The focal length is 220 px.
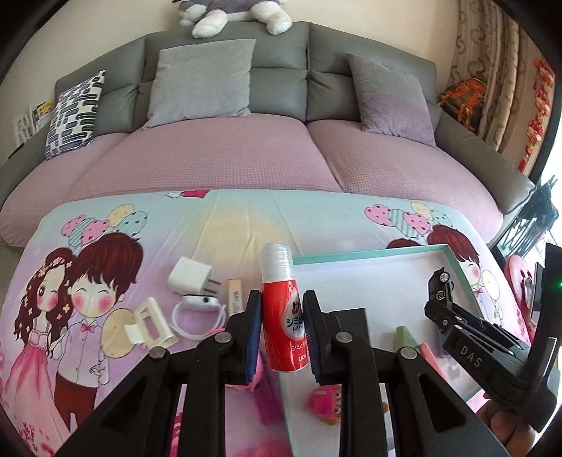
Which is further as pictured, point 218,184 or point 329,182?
point 329,182

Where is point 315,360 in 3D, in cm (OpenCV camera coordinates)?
(1.4, 4.6, 7.4)

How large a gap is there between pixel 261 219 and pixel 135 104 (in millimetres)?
956

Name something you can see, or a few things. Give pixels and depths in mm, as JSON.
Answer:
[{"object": "sofa", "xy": [224, 155], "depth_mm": 472}, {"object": "cartoon-print cloth", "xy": [245, 224], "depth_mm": 316}]

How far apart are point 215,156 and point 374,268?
41.4 centimetres

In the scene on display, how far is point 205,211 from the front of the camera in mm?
328

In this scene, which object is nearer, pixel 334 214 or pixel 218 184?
pixel 334 214

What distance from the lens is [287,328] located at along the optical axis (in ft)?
0.338

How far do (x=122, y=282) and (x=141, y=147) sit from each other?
47.6 centimetres

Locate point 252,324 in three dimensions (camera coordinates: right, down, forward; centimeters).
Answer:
(-1.2, 3.5, 8.7)

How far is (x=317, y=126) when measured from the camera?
2.511ft

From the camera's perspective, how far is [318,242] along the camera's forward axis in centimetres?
30.3

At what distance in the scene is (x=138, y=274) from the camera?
24.1 centimetres

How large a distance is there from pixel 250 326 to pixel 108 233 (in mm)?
337

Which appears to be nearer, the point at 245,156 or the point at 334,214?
the point at 334,214

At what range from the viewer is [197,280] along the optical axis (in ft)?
0.744

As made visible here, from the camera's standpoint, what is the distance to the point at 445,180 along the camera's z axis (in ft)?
1.693

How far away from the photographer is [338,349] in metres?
0.072
